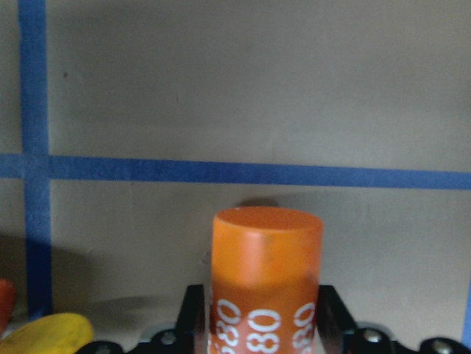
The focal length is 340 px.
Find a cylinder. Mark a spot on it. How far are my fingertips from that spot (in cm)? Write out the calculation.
Where the fingertips would meet: at (263, 300), depth ≈ 16.0 cm
Cylinder: at (266, 269), depth ≈ 12.5 cm
Ahead = object depth − fingertip depth = 12.5 − 16.0 = -3.5 cm
Right of the fingertips ≈ -0.2 cm
Down from the fingertips ≈ -2.4 cm
Total distance = √(ahead² + right² + down²) = √((-3.5)² + (-0.2)² + (-2.4)²) = 4.2 cm
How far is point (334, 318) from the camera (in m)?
0.126
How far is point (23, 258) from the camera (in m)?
0.147
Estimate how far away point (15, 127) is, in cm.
14.0
